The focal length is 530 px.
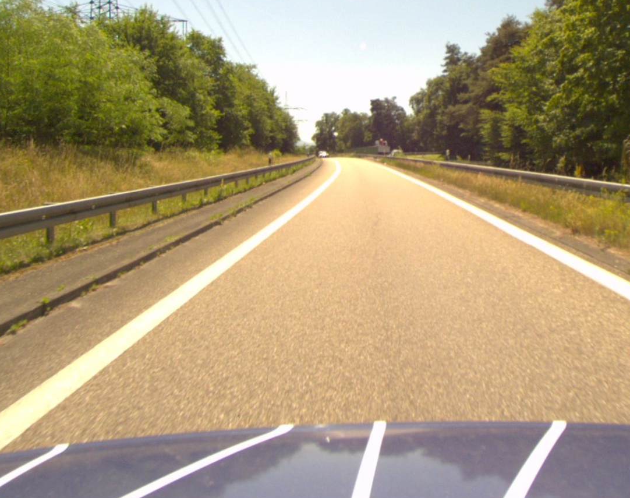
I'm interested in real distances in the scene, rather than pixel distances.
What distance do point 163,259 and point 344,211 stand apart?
6.32 m

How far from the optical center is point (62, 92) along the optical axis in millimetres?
18925

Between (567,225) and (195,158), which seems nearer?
(567,225)

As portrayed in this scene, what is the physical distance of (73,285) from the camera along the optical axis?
7088mm

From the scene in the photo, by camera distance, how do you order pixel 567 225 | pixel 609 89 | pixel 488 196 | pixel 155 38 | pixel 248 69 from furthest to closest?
pixel 248 69
pixel 155 38
pixel 488 196
pixel 609 89
pixel 567 225

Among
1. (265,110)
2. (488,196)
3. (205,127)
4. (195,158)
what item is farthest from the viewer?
(265,110)

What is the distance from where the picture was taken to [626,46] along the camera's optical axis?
12.1 metres

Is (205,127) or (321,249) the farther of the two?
(205,127)

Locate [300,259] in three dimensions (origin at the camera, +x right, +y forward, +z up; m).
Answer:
(-0.16, 8.42, -0.13)

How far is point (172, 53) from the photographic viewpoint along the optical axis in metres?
34.3

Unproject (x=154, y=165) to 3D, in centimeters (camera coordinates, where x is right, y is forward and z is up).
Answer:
(-635, 2225, 351)

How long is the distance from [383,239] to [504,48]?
82.6ft

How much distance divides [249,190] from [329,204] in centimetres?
522

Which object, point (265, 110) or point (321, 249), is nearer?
point (321, 249)

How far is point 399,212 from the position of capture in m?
13.5

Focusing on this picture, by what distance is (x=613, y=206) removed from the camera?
783 cm

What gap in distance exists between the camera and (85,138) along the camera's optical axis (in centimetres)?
2342

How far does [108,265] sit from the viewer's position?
26.8 ft

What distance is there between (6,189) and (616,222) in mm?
12785

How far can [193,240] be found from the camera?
34.4ft

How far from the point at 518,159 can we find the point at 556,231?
17307 millimetres

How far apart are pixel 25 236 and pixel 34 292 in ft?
3.21

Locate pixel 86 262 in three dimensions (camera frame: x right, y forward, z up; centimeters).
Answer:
(-324, 836, -12)
